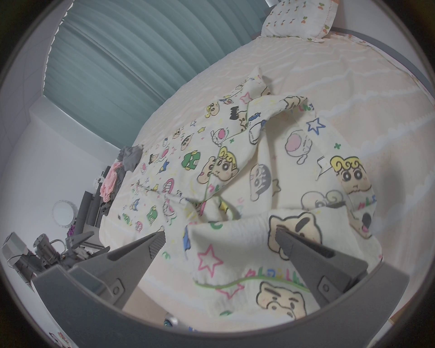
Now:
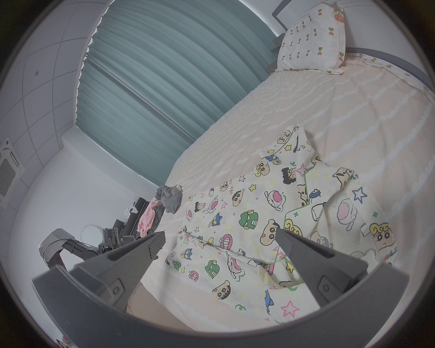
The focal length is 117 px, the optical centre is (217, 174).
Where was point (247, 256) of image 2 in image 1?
[182, 197]
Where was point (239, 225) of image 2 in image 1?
[181, 167]
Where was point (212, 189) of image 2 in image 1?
[166, 139]
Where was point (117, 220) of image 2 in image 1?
[85, 192]
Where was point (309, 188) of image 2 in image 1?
[250, 112]
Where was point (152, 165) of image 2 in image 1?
[119, 130]
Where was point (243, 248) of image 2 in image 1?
[181, 190]
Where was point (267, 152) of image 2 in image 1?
[222, 97]
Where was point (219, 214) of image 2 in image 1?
[167, 160]
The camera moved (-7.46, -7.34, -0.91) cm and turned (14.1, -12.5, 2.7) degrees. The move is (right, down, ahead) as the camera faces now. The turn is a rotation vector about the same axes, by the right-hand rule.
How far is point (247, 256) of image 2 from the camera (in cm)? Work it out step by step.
In image 1: (182, 197)
Lens distortion: too large to triangulate
Depth by eye ≈ 20.3 cm
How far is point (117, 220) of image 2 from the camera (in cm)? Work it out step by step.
In image 1: (85, 192)
Lens distortion: too large to triangulate
Depth by eye ≈ 169.3 cm
